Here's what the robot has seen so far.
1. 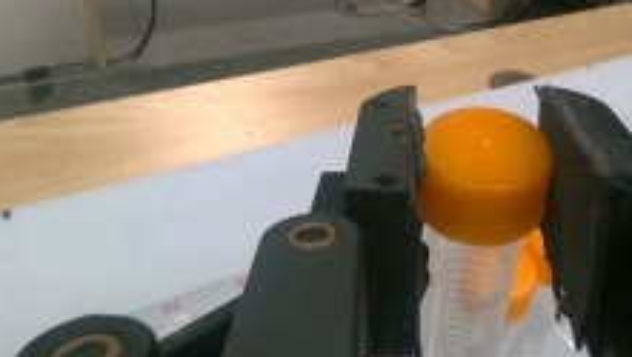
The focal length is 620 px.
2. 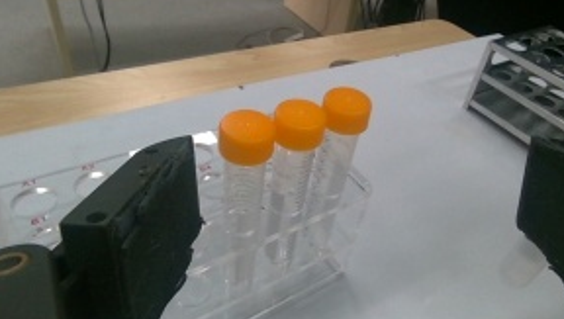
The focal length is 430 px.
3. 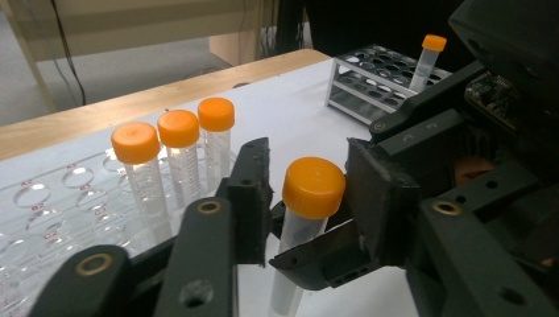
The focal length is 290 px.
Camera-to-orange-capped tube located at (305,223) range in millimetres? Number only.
98
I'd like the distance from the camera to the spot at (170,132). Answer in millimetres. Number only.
145
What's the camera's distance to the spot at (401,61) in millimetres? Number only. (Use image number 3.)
386
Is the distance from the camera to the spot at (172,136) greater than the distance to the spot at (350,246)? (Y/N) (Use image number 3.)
Y
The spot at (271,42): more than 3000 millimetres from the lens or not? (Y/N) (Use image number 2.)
N
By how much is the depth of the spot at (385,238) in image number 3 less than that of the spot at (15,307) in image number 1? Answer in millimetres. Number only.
222
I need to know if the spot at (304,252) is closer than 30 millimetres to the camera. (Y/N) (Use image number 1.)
N
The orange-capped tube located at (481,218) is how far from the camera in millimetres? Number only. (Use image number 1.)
90
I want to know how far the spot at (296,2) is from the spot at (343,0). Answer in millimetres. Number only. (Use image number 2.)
482
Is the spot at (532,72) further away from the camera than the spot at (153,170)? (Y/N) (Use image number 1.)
Y
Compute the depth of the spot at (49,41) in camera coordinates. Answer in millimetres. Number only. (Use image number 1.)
1708
